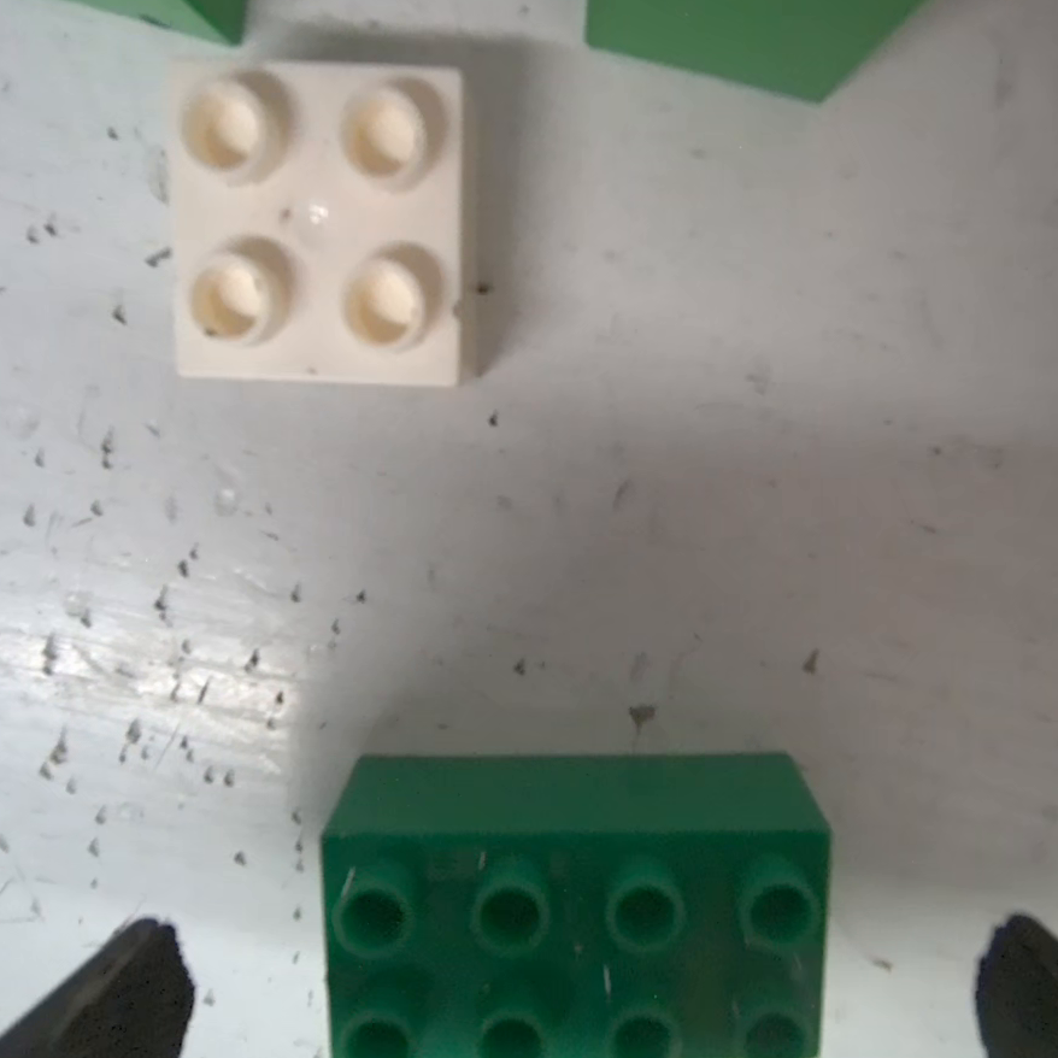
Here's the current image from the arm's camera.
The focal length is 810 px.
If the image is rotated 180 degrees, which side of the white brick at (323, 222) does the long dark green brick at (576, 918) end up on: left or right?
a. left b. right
a. left

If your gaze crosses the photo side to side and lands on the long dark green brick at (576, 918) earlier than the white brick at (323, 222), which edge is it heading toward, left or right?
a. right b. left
b. left

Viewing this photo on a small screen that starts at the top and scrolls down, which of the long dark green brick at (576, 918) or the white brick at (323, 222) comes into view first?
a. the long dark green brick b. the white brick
b. the white brick

